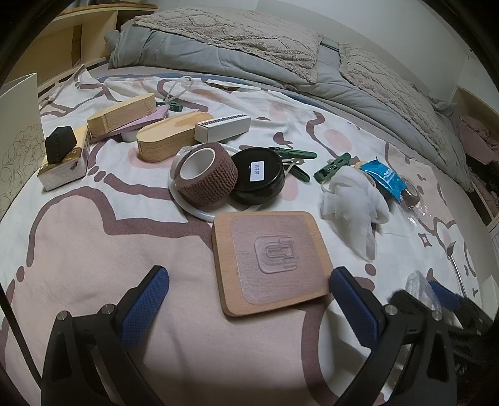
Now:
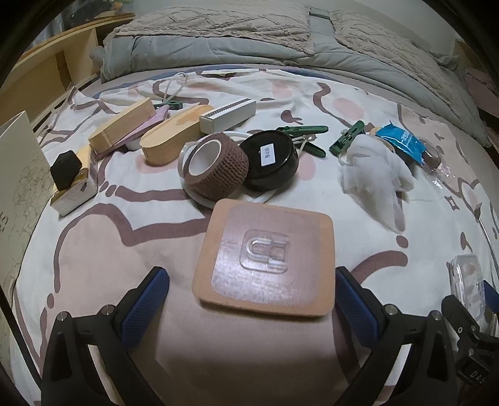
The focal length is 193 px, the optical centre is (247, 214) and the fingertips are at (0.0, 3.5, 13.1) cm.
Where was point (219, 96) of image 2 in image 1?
[219, 106]
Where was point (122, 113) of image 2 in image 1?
[124, 103]
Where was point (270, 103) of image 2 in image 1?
[265, 123]
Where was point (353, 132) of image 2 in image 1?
[339, 163]
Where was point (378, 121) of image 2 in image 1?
[364, 156]
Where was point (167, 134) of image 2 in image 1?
[164, 133]
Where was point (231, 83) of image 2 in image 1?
[232, 97]
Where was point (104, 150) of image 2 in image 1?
[100, 135]
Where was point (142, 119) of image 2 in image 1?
[142, 113]
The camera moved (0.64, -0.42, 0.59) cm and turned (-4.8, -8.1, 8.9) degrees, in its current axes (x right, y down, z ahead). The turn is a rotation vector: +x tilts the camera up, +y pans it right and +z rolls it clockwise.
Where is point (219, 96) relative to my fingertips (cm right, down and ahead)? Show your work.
Match in image 1: (219, 106)
Lens distortion: too large to triangulate
Estimated depth ~ 22.1 cm
Right of the camera ~ -3.8 cm
Down from the camera ~ -15.9 cm
Offset = (right, down, depth) - fingertips = (-3.8, -15.9, 22.1) - (0.0, 3.5, 13.1) = (-3.8, -19.4, 9.0) cm
Between the fingers? no
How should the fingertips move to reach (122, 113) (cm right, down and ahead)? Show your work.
Match in image 1: (124, 103)
Lens distortion: too large to triangulate
Estimated depth ~ 16.4 cm
Right of the camera ~ -14.5 cm
Down from the camera ~ -11.6 cm
Offset = (right, down, depth) - fingertips = (-14.5, -11.6, 16.4) - (0.0, 3.5, 13.1) = (-14.5, -15.1, 3.3) cm
Between the fingers? no
